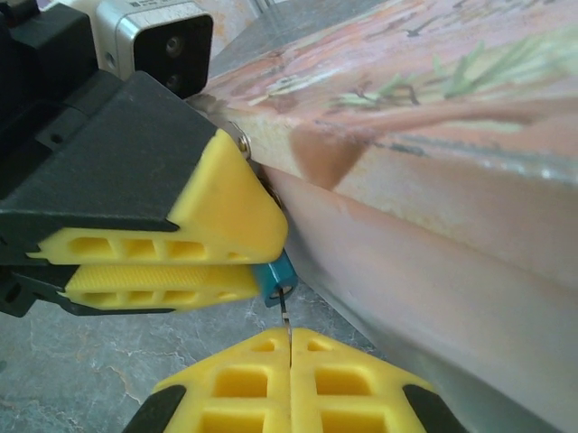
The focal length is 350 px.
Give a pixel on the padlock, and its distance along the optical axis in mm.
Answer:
(275, 273), 113 mm

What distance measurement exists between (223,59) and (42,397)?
56.3 centimetres

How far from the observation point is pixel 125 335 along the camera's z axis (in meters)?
0.288

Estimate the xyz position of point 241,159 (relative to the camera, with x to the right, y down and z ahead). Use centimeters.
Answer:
(-1.5, -1.6, 10.5)

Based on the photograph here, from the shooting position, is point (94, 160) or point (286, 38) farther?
point (286, 38)

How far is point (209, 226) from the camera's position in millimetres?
89

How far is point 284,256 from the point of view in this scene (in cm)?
11.7

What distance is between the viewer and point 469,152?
0.047 meters

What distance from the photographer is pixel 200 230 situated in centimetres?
8.8

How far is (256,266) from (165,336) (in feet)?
0.613

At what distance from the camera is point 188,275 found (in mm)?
108

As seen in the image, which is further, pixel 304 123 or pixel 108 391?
pixel 108 391

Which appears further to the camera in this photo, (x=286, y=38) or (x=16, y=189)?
(x=286, y=38)

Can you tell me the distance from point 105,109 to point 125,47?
48 millimetres

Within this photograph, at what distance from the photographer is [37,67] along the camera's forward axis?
8.9cm

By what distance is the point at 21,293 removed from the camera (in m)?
0.115

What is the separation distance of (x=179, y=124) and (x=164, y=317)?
0.718 ft

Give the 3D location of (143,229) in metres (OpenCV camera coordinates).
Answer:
(-0.036, 0.004, 0.084)
